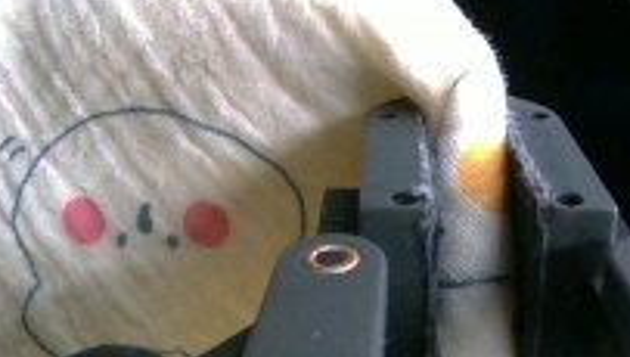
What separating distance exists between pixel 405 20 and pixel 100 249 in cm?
7.8

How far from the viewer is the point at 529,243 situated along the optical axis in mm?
83

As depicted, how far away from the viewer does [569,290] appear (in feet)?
0.26

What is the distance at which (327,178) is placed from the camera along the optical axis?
132 millimetres

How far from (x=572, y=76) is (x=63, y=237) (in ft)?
4.85

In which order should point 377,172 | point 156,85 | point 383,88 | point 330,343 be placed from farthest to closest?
1. point 156,85
2. point 383,88
3. point 377,172
4. point 330,343

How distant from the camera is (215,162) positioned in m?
0.14

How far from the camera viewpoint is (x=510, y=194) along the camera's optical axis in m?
0.09

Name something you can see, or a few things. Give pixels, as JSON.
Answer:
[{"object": "cloth", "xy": [125, 206]}]

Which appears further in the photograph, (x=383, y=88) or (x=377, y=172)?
(x=383, y=88)

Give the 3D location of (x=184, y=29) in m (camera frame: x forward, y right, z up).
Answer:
(0.138, -0.026, 0.030)

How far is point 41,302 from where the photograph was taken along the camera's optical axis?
0.478 feet

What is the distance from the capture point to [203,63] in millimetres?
137

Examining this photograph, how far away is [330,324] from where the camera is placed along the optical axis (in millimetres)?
65

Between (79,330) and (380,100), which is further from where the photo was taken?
(79,330)

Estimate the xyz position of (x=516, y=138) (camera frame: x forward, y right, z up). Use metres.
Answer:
(0.093, 0.029, 0.006)
